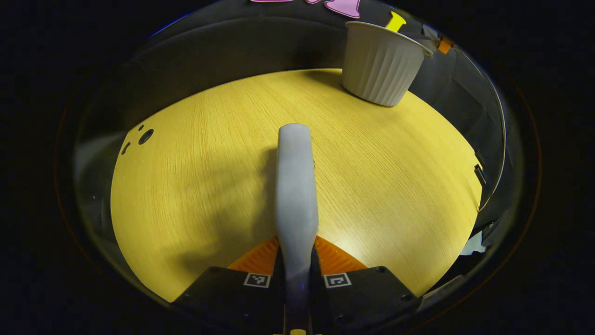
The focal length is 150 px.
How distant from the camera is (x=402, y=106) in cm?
30.2

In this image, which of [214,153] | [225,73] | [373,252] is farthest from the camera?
[225,73]

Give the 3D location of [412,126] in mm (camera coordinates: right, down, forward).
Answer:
(269, -117, 254)

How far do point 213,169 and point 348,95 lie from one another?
1.038 feet

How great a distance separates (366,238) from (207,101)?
1.322 feet

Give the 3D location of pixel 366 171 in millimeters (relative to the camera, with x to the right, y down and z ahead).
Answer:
(94, 0, 186)

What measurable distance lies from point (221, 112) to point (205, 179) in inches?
5.99

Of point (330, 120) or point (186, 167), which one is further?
point (330, 120)

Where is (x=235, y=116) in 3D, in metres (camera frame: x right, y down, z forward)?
(-0.107, -0.108, 0.226)

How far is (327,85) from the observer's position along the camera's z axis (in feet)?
0.988

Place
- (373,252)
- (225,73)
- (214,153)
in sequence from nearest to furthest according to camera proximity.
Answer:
(373,252)
(214,153)
(225,73)

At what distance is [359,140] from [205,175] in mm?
230

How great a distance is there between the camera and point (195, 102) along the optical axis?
9.96 inches

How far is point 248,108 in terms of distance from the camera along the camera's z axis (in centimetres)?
23.7

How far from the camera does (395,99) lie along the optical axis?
24.6cm

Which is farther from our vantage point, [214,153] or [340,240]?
[214,153]

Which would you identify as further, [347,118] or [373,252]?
[347,118]

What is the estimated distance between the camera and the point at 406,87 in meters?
0.204

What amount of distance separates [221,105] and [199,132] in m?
0.083

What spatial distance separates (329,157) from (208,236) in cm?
18.8

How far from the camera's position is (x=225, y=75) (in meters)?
0.266

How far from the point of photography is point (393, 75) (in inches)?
7.06

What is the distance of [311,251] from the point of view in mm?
100
